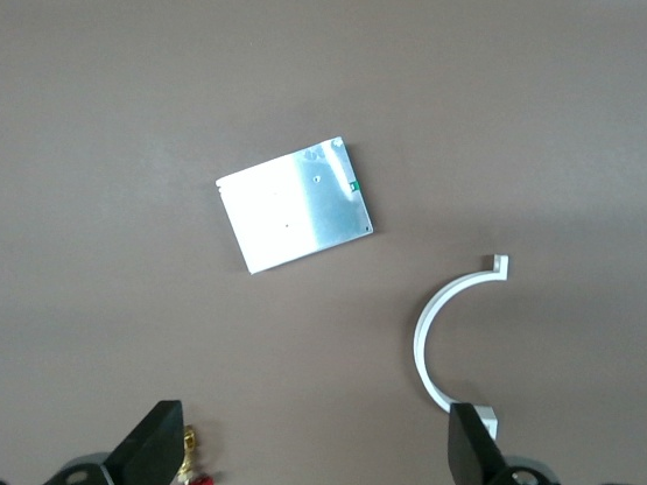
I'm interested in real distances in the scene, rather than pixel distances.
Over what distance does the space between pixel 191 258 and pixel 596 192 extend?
17.30 inches

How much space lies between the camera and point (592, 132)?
0.464 m

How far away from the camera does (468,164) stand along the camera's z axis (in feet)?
1.551

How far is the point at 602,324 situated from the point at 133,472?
509mm

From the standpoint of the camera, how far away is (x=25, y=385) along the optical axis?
512mm

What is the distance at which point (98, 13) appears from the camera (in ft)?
1.566

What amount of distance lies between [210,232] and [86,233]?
0.134 m

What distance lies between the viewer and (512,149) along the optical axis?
469 mm

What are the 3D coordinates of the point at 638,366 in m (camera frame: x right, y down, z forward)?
(0.352, 0.139, 0.481)

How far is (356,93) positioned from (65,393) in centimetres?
45.9

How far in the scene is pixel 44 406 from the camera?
51.3 centimetres

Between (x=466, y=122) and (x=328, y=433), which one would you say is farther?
(x=328, y=433)

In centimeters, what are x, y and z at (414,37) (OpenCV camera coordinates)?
(9.4, -21.0, 46.5)

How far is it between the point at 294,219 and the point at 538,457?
0.386m

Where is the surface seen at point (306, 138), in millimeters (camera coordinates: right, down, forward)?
(-18, -109, 478)

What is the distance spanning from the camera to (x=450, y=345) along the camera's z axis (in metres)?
0.488

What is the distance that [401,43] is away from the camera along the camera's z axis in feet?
1.530

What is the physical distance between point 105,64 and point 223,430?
16.27 inches

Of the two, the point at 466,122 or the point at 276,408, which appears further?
the point at 276,408

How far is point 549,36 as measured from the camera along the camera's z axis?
1.506ft
